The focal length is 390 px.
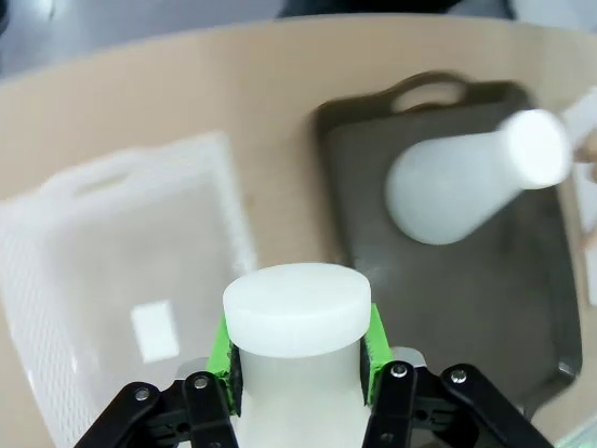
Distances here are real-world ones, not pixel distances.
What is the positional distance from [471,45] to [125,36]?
119.7cm

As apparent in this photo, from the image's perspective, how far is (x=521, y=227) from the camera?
403 millimetres

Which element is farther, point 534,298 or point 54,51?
point 54,51

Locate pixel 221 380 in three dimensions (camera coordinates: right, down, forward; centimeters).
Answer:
(-2.2, 4.6, 10.7)

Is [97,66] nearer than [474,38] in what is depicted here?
Yes

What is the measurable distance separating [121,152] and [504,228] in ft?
1.341

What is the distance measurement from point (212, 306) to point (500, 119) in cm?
38.0

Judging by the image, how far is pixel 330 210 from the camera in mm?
369

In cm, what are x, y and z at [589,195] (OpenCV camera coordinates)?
(38.0, -3.7, 40.9)

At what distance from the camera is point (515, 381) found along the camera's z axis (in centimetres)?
38.8

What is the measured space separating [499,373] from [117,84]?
51.3 centimetres

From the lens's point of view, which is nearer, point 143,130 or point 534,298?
point 143,130

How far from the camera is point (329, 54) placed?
38.3 centimetres

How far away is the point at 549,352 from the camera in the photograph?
1.311 feet

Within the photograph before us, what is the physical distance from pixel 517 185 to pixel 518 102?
0.813 feet

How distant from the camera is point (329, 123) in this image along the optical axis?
36.6 cm

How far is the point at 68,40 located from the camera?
3.746 ft

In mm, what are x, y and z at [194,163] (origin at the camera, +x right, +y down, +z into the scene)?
(-79, -46, 290)

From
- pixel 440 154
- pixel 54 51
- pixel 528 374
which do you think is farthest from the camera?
pixel 54 51

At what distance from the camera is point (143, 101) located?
0.347 meters

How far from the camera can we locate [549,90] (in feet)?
1.443

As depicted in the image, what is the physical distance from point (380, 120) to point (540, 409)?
409 millimetres

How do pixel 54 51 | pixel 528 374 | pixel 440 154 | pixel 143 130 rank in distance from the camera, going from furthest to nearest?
pixel 54 51 > pixel 528 374 > pixel 143 130 > pixel 440 154
